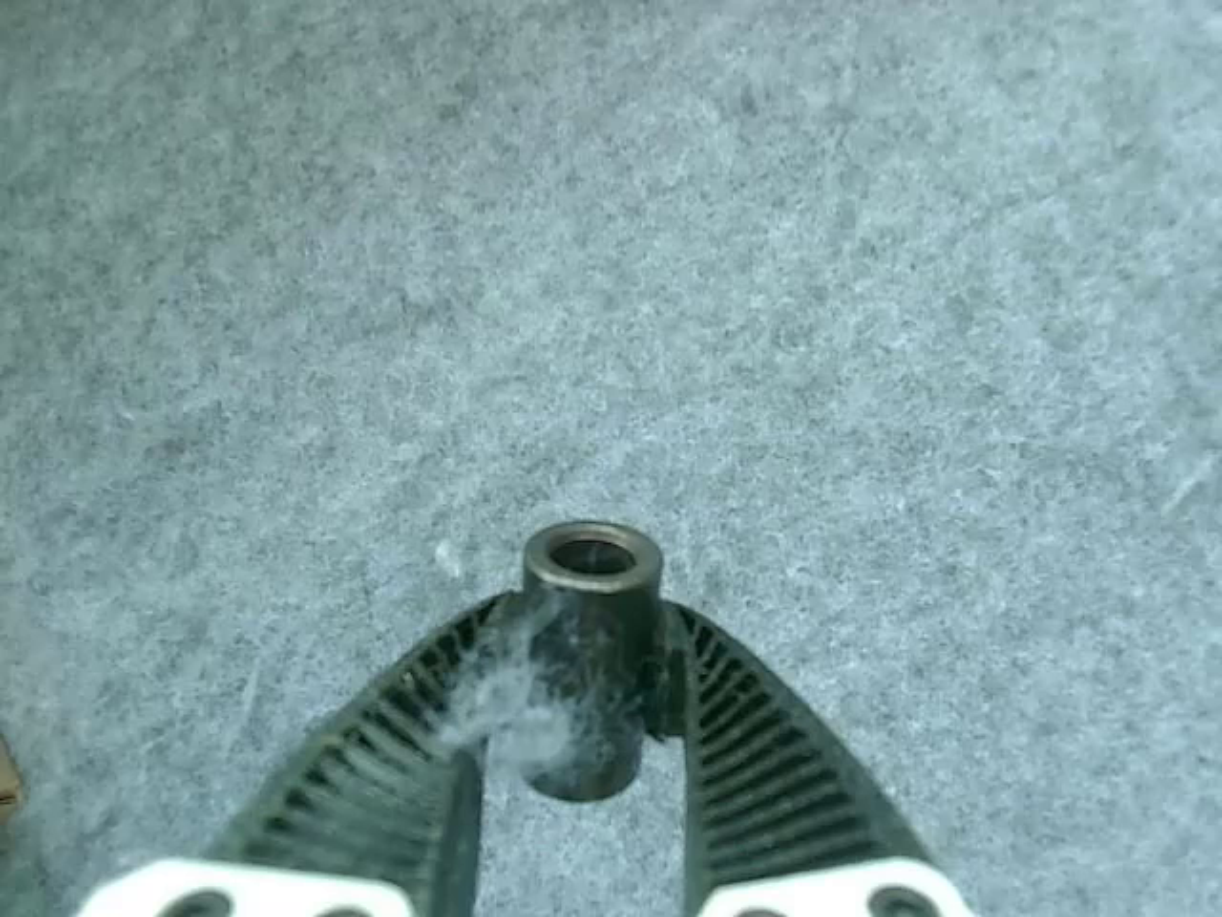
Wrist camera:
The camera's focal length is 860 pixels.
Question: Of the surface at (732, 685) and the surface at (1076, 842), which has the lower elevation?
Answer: The surface at (1076, 842).

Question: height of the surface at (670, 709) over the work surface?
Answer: ~0.074 m.

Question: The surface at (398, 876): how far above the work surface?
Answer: ~0.108 m.

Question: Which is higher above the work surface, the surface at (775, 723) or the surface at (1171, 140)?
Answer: The surface at (775, 723).

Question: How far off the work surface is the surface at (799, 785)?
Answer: ~0.091 m.

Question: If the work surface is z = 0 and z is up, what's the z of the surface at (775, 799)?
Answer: ~0.092 m.

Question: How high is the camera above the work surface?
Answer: ~0.189 m.

